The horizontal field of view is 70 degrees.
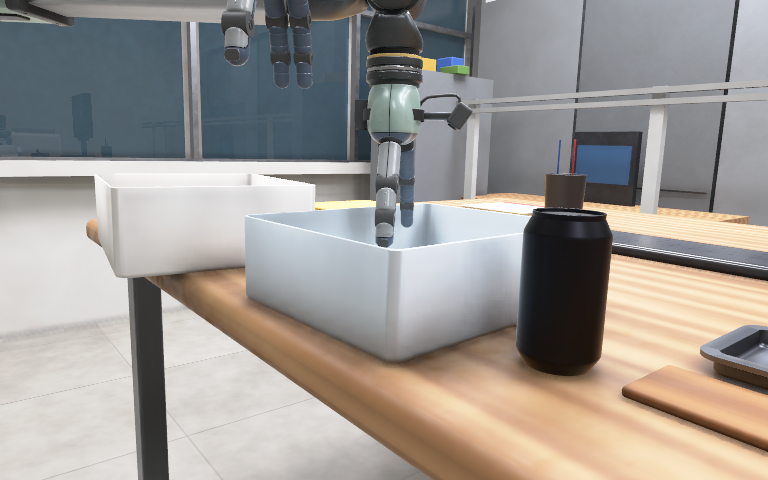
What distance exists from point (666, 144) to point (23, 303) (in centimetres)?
349.6

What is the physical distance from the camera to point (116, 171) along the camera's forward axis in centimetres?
268.8

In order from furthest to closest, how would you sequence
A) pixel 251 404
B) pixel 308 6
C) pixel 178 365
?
pixel 178 365 → pixel 251 404 → pixel 308 6

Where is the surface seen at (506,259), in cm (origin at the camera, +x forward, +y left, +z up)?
(48.5, -10.9, -1.7)

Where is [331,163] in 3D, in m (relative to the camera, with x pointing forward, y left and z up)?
(3.459, 0.334, 0.487)

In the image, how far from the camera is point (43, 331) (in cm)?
271.6

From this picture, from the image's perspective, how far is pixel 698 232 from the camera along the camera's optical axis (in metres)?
1.191

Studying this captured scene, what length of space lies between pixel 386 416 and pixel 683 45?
10.849 ft

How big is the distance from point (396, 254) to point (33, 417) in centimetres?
201.0

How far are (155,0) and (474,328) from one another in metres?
0.462

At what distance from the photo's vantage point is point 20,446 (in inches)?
66.87

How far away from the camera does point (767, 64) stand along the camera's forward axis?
8.812 feet

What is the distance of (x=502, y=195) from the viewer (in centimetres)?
363.7

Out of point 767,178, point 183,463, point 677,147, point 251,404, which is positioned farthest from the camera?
point 677,147

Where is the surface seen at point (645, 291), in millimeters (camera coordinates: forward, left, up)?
(661, -318, -63)

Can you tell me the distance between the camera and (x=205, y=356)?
2457mm

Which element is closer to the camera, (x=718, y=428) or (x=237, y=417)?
(x=718, y=428)

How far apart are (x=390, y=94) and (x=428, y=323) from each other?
24.4 cm

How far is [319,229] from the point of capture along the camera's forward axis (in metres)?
0.635

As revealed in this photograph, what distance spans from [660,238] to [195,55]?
8.727 feet

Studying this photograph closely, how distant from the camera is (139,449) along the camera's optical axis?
119.1cm

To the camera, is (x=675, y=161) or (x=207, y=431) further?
(x=675, y=161)
